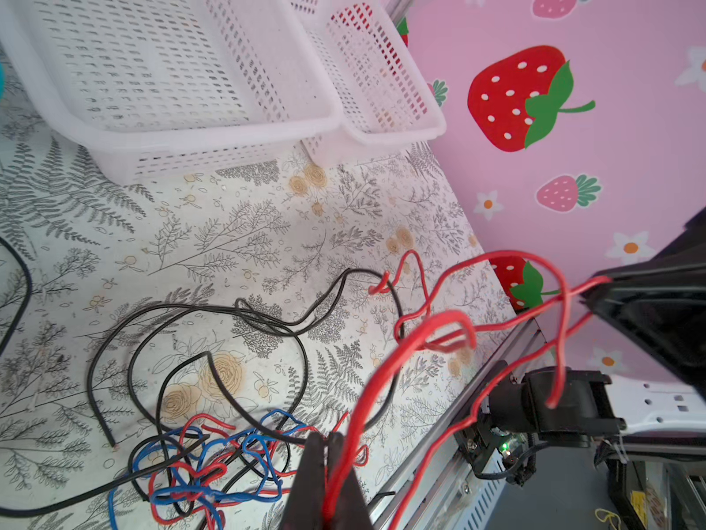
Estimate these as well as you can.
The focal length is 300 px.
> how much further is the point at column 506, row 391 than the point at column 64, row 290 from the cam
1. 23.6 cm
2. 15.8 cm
1
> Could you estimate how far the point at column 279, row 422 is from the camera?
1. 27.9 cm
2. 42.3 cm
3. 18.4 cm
1
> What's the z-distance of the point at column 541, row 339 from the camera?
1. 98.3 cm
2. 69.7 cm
2
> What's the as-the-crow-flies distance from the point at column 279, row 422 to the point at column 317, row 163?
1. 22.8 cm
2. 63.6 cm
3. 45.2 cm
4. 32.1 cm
4
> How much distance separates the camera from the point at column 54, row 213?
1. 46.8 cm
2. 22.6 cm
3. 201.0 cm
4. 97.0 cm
2
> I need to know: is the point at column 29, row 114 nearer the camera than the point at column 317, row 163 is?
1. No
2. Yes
2
